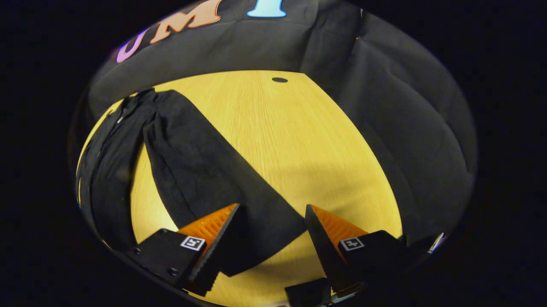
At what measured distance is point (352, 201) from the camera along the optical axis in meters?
0.189

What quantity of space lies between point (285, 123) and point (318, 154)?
0.100 m

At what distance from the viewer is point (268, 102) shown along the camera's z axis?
0.306 m

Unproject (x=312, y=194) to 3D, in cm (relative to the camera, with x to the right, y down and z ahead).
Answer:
(5.9, 4.4, 19.0)

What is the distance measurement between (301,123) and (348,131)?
12.1cm

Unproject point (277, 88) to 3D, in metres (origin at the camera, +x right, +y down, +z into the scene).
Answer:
(0.023, -0.267, 0.359)

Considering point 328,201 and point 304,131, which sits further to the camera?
point 304,131

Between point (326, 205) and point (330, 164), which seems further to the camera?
point (330, 164)

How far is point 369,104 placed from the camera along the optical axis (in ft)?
1.660

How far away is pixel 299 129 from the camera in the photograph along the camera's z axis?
26.8 cm

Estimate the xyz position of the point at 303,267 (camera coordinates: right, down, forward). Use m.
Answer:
(0.041, 0.142, 0.127)

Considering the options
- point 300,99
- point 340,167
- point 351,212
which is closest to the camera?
point 351,212

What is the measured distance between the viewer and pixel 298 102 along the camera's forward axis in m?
0.326

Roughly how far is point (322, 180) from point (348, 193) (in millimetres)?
53

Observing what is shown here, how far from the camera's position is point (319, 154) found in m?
0.235

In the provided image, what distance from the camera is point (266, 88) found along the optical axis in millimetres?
349

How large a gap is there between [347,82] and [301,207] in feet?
2.068

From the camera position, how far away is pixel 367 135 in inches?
23.40

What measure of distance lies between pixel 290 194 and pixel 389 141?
0.680 m

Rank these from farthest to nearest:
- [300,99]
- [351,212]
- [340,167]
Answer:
[300,99], [340,167], [351,212]

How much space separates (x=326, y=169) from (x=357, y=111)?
1.946 ft

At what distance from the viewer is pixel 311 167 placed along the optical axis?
0.218m

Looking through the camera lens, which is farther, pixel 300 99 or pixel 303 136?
pixel 300 99
